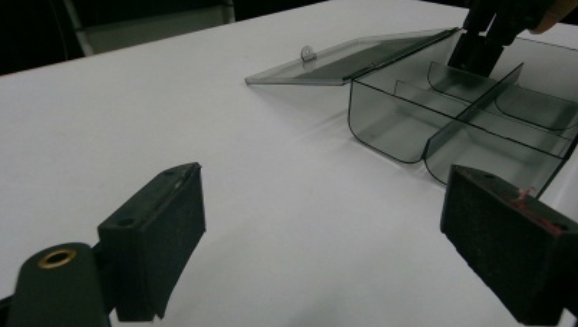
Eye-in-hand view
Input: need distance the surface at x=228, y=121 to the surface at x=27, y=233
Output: 15.2 cm.
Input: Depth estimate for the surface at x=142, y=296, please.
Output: 6.7 cm.
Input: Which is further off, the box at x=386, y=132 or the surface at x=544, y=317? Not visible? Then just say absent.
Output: The box at x=386, y=132.
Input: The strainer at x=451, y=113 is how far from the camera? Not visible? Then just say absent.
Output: absent
